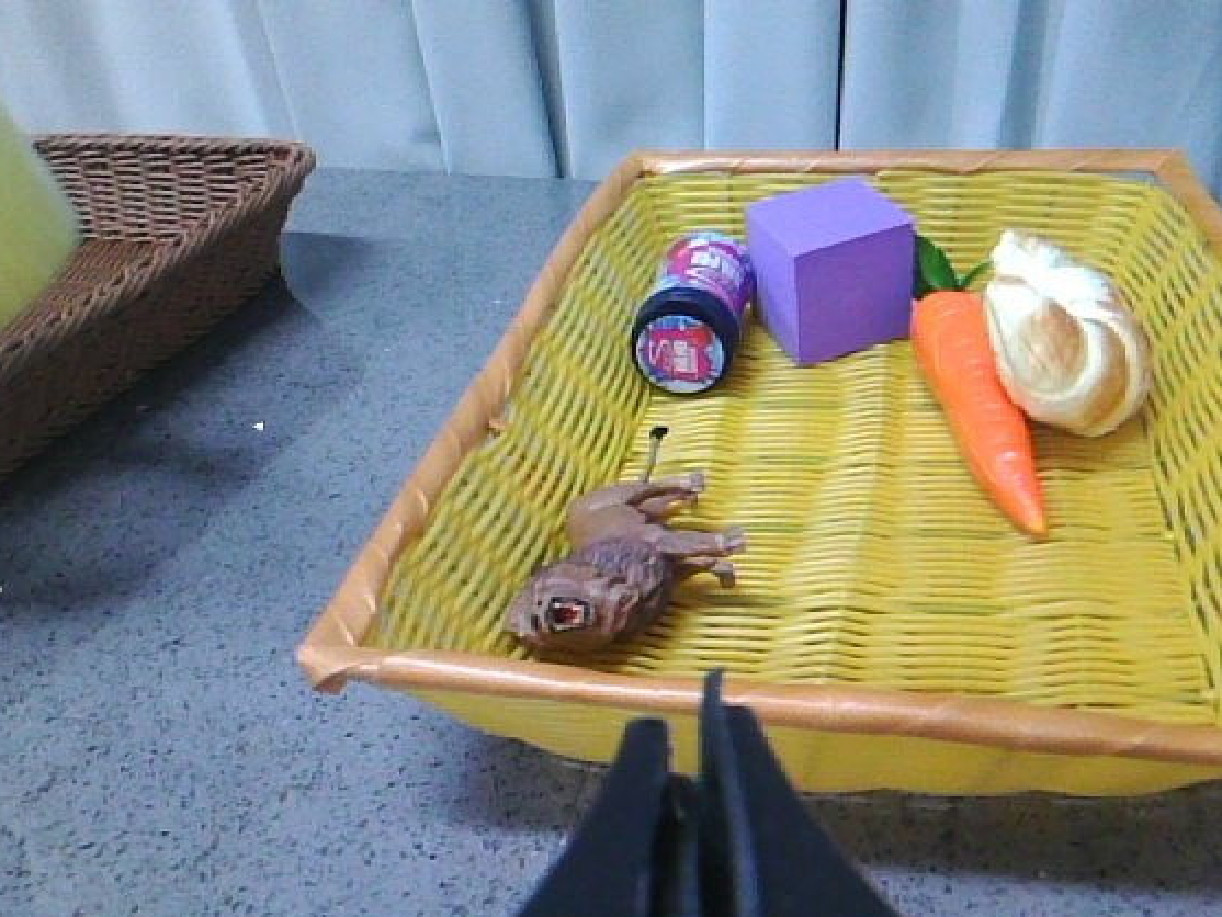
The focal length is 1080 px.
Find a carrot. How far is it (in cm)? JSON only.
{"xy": [977, 406], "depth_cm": 43.5}
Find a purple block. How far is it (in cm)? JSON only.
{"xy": [832, 266], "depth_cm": 48.1}
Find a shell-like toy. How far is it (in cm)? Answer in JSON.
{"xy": [1065, 330], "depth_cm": 40.5}
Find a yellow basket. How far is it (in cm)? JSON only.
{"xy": [812, 714], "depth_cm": 26.1}
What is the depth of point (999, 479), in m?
0.411
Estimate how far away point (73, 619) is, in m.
0.404
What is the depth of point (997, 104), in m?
0.662
